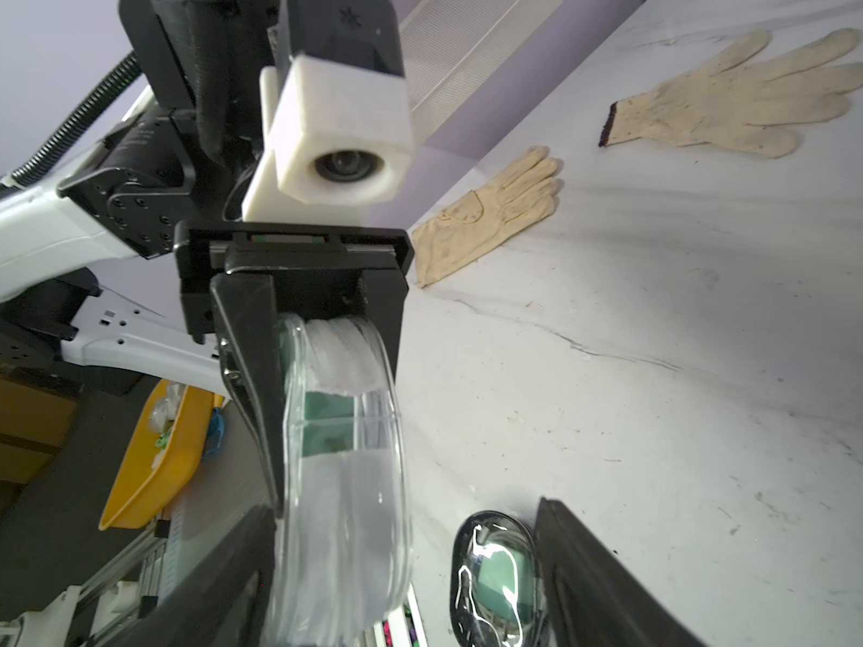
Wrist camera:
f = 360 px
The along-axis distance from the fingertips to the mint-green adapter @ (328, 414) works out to 2.8 cm.
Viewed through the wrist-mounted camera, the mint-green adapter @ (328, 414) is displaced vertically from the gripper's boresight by 0.9 cm up.
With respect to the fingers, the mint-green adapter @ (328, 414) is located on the left.
